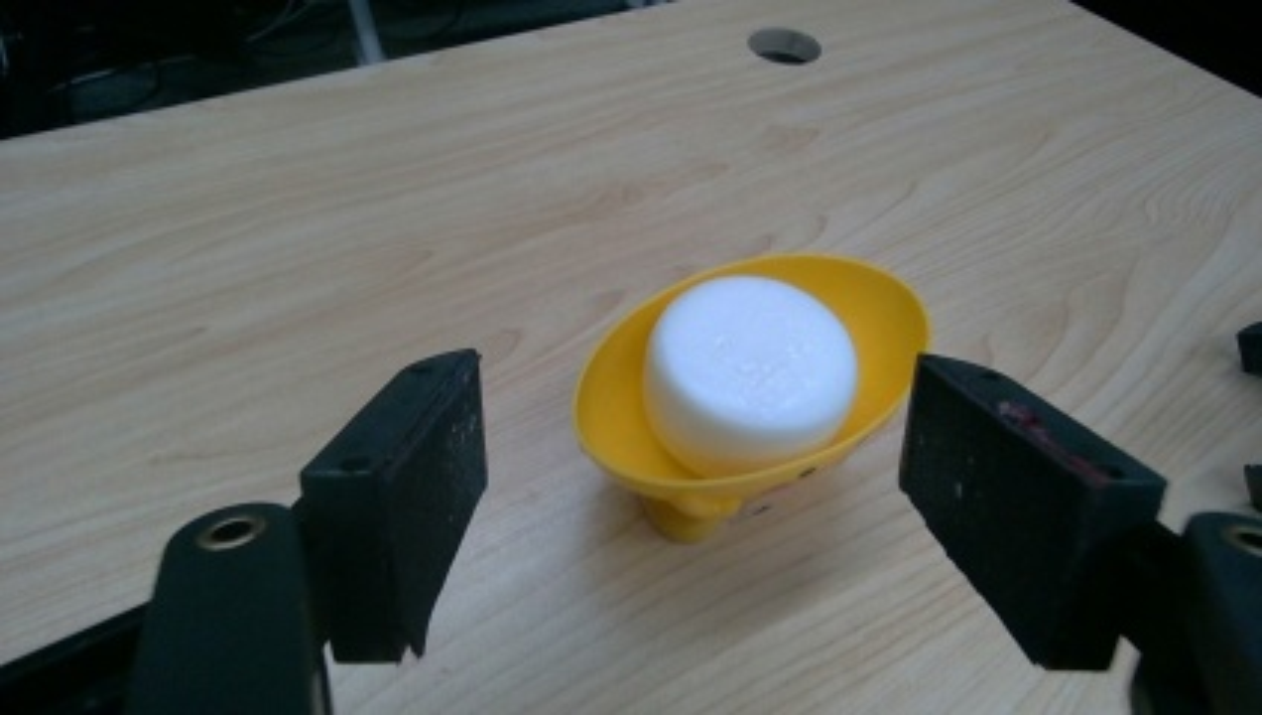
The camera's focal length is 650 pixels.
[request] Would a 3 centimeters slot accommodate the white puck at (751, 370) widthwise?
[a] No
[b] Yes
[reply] a
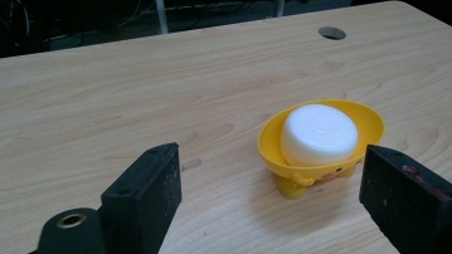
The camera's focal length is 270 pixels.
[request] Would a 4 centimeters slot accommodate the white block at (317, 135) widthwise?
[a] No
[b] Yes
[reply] a
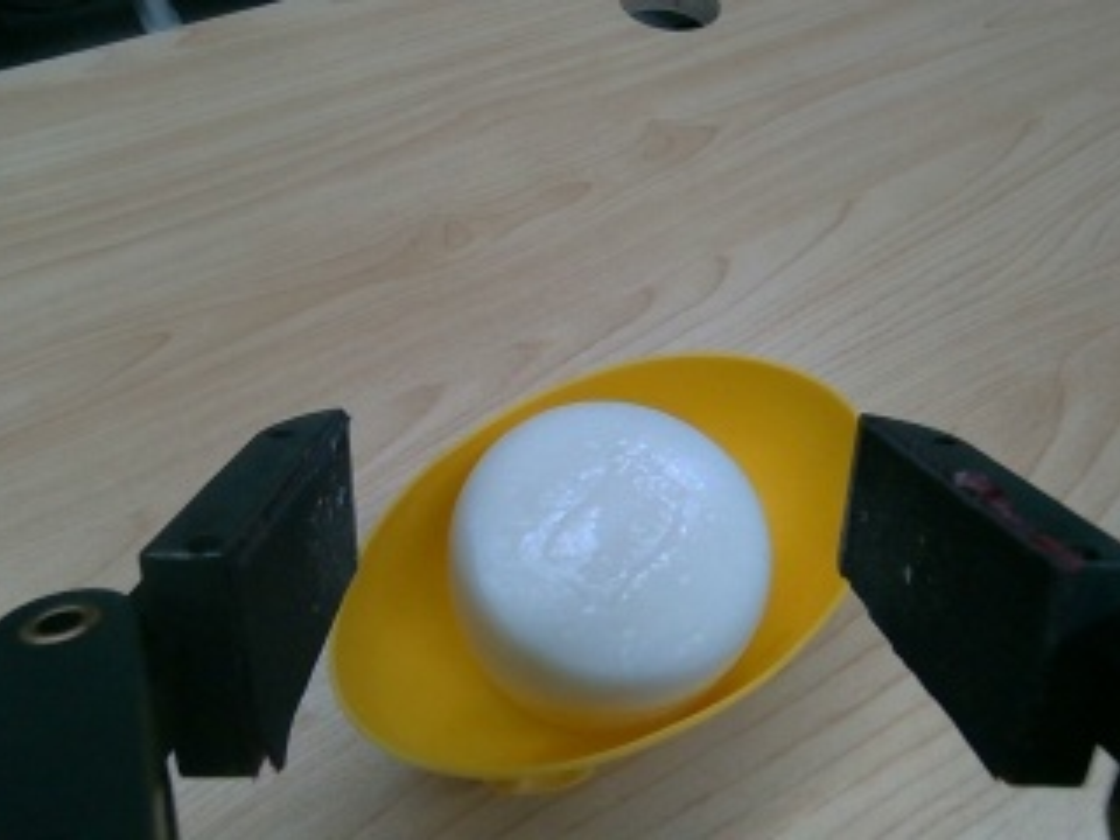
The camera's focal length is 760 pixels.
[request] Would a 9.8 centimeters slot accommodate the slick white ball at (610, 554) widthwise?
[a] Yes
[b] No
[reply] a
